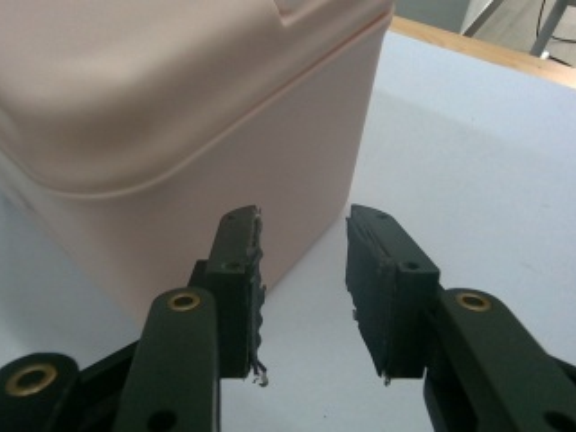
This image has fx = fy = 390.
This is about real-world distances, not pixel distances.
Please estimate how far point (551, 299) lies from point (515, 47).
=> I'd say 71.5 in.
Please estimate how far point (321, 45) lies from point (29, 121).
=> I'd say 3.5 in.
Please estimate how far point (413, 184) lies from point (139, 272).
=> I'd say 8.0 in.
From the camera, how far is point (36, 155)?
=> That's 3.5 in.
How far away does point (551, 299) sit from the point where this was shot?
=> I'd estimate 8.6 in.
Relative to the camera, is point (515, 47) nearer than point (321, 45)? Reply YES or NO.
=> NO
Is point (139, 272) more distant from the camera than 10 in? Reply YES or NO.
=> NO
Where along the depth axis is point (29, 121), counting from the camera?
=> It's about 3.3 in away.
